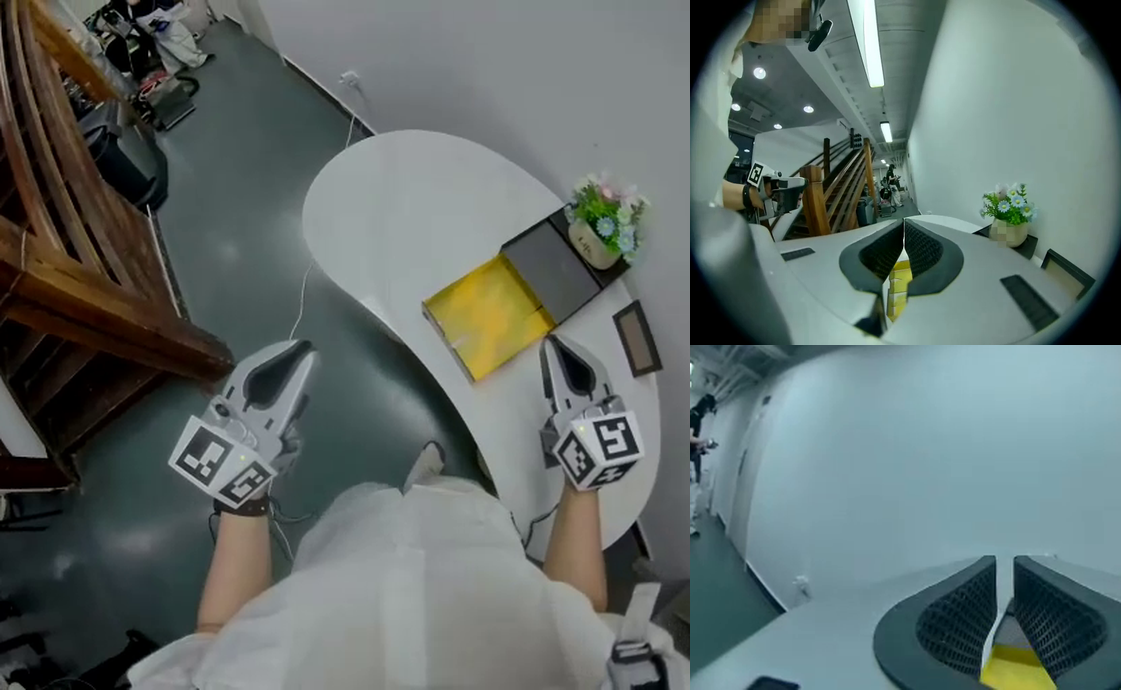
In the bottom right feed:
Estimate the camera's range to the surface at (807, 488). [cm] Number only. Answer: 152.5
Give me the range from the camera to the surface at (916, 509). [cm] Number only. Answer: 96.7
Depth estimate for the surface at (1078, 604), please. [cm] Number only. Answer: 5.7
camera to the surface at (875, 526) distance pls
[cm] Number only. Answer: 111.0
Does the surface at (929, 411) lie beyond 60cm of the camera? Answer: Yes
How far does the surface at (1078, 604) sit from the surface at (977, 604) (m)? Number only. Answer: 0.047
